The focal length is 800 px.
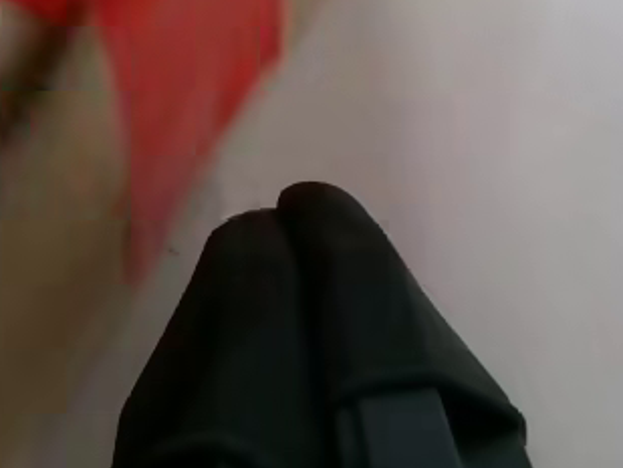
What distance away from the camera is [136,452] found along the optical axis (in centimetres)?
6.0

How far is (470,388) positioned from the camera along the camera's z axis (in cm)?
6.4

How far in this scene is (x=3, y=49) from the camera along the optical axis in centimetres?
5.8

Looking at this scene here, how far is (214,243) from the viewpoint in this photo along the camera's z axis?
0.253 feet

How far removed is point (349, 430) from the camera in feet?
0.204

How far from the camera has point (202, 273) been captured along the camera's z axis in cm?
7.3

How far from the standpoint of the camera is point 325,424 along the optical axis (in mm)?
64

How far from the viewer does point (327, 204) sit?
0.081 m

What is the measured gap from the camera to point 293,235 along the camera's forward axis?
0.079 m
